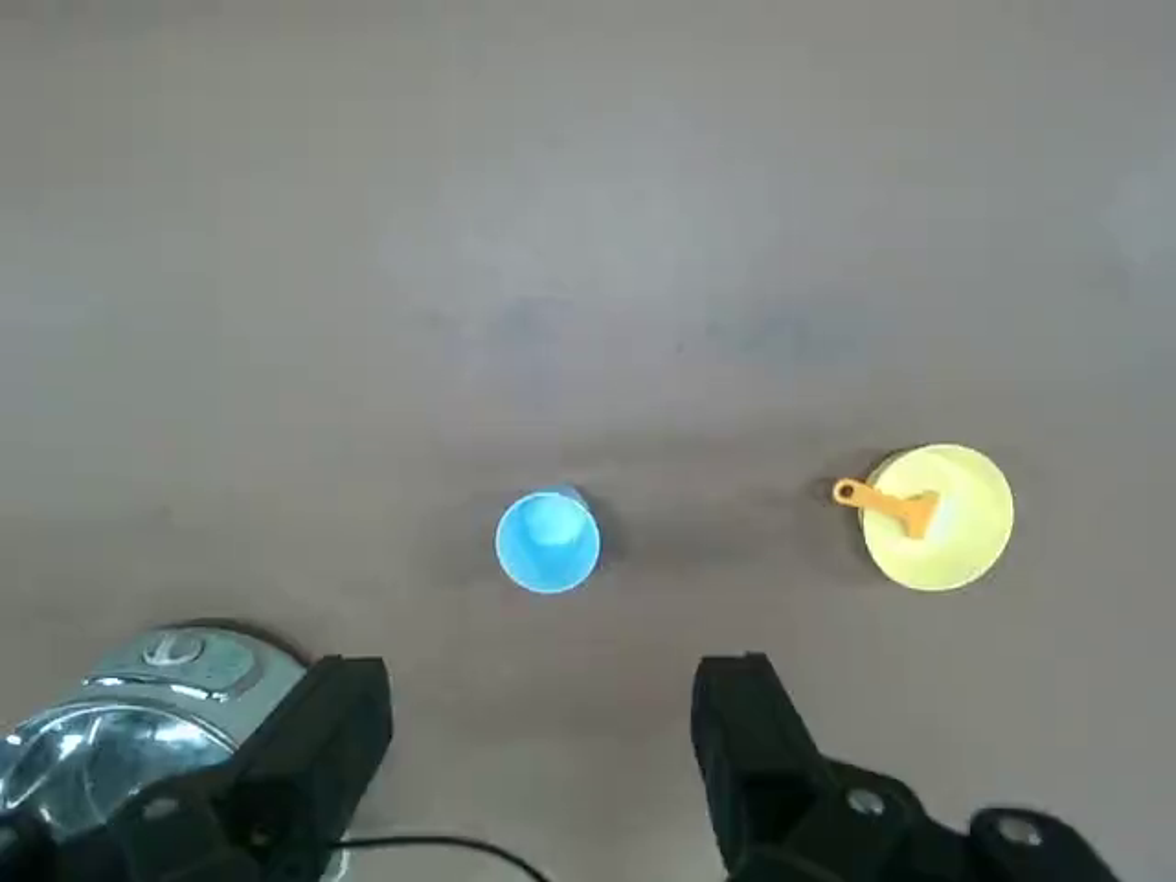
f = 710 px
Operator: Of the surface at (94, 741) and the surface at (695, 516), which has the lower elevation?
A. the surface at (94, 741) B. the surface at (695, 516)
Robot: B
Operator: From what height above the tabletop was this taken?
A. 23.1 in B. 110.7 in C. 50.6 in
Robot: A
